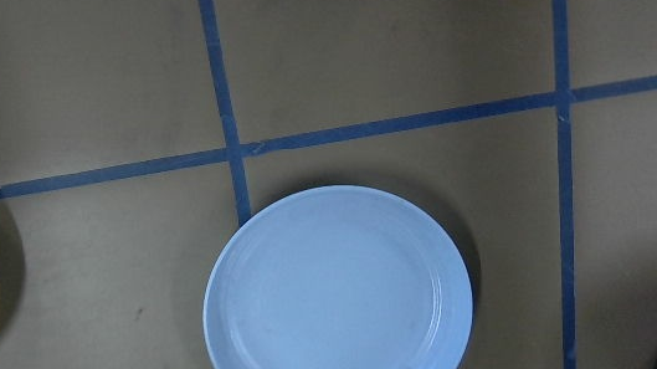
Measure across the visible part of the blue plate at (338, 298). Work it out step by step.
Real size ≈ 20.0 cm
Opposite edges: (204, 312), (471, 312)
Size in pixels = 471 - 204 = 267 px
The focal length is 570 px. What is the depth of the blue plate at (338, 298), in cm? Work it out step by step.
Distance = focal length * real size / size in pixels = 570 * 20.0 / 267 = 42.7 cm
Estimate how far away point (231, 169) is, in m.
0.424
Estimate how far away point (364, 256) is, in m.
0.437
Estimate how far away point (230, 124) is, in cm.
41.5
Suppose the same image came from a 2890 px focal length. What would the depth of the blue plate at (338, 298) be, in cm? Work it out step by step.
Distance = focal length * real size / size in pixels = 2890 * 20.0 / 267 = 216.5 cm
